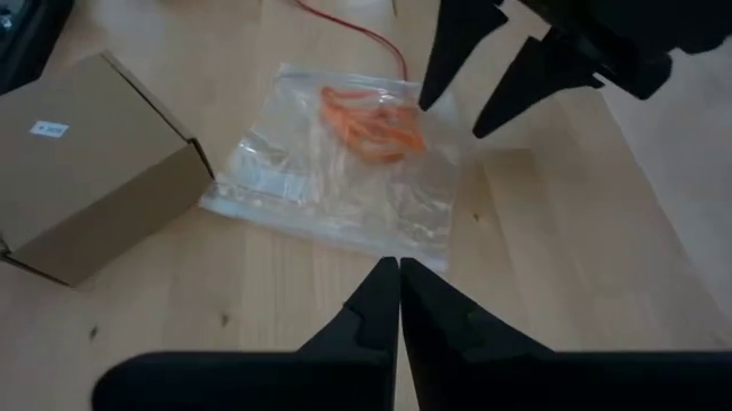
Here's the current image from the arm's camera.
Query: Checking: how far is the spot at (264,131) from my camera right now?
(A) 54.9 cm
(B) 27.9 cm
(C) 14.2 cm
Result: (B) 27.9 cm
Query: Checking: how far is the spot at (278,266) from my camera right now?
(A) 39.1 cm
(B) 66.7 cm
(C) 22.9 cm
(D) 13.4 cm
Result: (C) 22.9 cm
Query: Checking: how far is the spot at (72,105) from my camera right now?
(A) 21.4 cm
(B) 35.8 cm
(C) 12.8 cm
(D) 59.8 cm
Result: (A) 21.4 cm
Query: Checking: how far is the spot at (326,139) from my camera right now?
(A) 16.2 cm
(B) 47.9 cm
(C) 27.9 cm
Result: (C) 27.9 cm
Query: Checking: how far is the spot at (507,156) from my camera right now?
(A) 68.0 cm
(B) 28.4 cm
(C) 43.9 cm
Result: (B) 28.4 cm
Query: Checking: how far is the spot at (28,154) from my camera right now?
(A) 7.7 cm
(B) 12.3 cm
(C) 4.8 cm
(D) 19.6 cm
Result: (D) 19.6 cm
